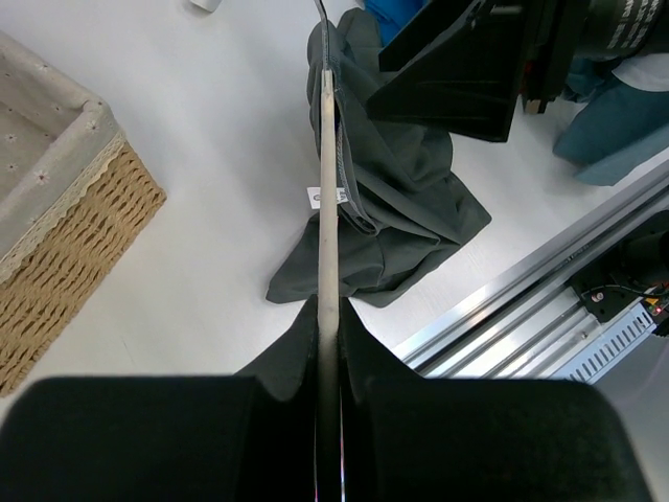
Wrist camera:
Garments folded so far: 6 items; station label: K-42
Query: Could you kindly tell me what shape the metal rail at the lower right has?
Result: It is long and straight, with grooves running along its length.
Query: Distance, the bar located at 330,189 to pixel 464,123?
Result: Approx. 10.7 centimeters
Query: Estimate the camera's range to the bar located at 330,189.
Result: Approx. 16.1 centimeters
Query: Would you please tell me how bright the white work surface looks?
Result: Fairly bright and evenly lit.
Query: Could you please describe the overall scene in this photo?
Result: A dark grey piece of fabric lies crumpled on a white surface, with black gripper parts in view around it. A woven basket with a fabric lining sits on the left, and a metal rail runs along the lower right. More fabric in blue and teal tones can be seen near the upper right.
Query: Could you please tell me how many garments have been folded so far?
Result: So far, 6 items have been folded.
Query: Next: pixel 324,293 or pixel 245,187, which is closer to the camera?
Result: Pixel 324,293
